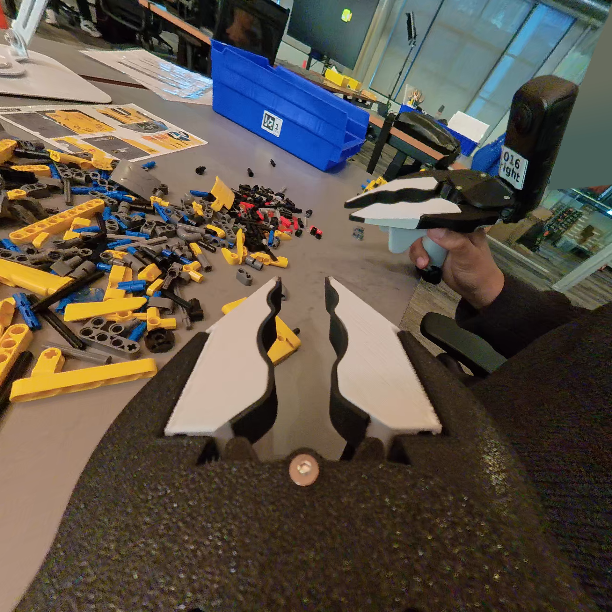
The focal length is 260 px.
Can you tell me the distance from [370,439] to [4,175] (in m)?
0.30

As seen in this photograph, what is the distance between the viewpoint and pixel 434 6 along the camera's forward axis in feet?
16.28

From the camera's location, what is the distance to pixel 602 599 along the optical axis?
0.11m

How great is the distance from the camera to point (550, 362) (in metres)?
0.20

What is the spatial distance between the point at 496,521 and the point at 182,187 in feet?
1.12

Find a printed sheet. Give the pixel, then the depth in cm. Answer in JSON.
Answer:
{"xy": [109, 132], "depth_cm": 31.1}

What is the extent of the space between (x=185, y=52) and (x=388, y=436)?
2587 millimetres

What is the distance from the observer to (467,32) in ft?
16.18

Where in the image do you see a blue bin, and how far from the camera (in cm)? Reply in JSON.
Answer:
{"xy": [285, 112], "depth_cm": 47.2}

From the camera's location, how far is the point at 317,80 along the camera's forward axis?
292.6cm

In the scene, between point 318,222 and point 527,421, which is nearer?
point 527,421

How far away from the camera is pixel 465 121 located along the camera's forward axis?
7.006 feet

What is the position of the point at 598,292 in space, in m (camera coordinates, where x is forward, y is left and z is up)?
(3.494, -3.975, 0.184)

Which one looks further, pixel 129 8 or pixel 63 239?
pixel 129 8

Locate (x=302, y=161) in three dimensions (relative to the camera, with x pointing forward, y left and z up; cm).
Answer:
(51.2, 0.7, 28.8)

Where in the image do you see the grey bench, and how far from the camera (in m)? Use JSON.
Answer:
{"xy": [347, 265], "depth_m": 0.303}

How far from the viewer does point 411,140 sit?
1437 millimetres

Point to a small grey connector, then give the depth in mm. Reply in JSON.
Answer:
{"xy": [244, 276], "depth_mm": 213}

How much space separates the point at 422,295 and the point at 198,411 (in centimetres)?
201.4

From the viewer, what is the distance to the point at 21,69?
1.049 feet

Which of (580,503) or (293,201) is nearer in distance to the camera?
(580,503)
